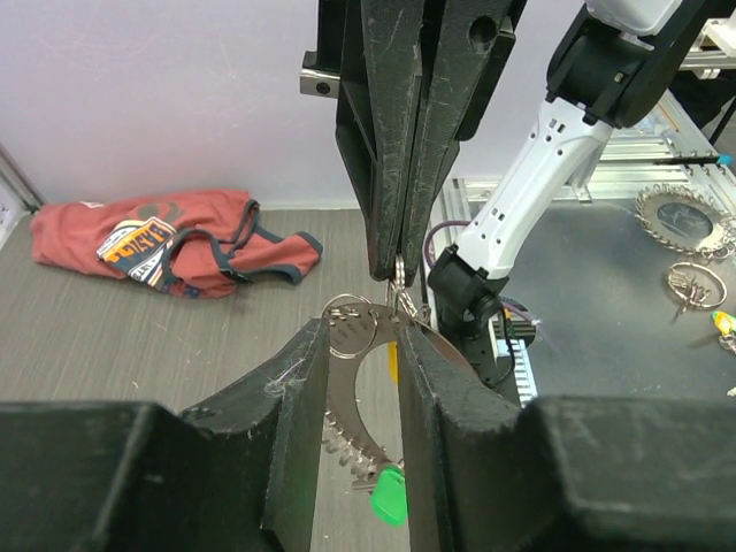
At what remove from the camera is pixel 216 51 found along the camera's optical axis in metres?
0.64

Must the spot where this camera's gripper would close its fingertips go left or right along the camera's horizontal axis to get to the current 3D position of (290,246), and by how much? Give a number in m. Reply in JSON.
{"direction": "left", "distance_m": 0.116}

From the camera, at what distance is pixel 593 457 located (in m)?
0.03

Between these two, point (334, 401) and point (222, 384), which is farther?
point (222, 384)

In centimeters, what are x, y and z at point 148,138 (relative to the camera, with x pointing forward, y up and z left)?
(74.5, 23.2, 36.6)

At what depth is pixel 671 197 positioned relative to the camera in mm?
793

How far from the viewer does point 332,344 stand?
0.17 m

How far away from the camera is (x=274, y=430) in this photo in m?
0.07

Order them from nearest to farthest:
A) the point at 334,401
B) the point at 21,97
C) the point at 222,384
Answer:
the point at 334,401 < the point at 222,384 < the point at 21,97

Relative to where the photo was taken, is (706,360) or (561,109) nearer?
(561,109)

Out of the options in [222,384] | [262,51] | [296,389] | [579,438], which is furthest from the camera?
[262,51]

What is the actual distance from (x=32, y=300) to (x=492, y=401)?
2.652 feet

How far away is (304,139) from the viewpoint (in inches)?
29.52

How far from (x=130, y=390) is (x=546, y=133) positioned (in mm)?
591

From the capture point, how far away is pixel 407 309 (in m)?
0.15

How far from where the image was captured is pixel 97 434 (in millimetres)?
34

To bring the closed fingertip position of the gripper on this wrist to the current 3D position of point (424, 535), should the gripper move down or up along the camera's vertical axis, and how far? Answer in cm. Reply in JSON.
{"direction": "down", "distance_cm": 3.3}

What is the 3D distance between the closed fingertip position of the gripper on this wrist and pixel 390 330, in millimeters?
13

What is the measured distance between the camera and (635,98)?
0.39 meters

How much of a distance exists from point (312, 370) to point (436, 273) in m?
0.46

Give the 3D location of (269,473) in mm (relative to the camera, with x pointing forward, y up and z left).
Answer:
(62, -27, 14)

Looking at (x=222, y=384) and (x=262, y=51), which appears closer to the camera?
(x=222, y=384)

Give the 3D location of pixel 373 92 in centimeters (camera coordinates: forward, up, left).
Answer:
(13.5, 5.6, -0.1)

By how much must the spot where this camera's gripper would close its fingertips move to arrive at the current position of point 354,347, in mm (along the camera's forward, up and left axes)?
(20, -9, 3)

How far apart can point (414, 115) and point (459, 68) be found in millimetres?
19

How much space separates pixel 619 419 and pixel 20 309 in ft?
2.76
